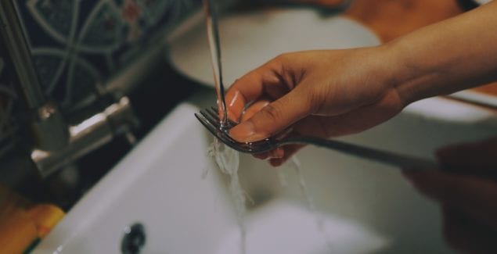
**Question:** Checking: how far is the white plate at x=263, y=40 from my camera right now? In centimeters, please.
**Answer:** approximately 77.8 centimeters

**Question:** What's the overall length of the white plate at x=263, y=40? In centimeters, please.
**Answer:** approximately 21.2 centimeters

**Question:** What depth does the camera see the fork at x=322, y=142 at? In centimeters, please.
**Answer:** approximately 58.2 centimeters

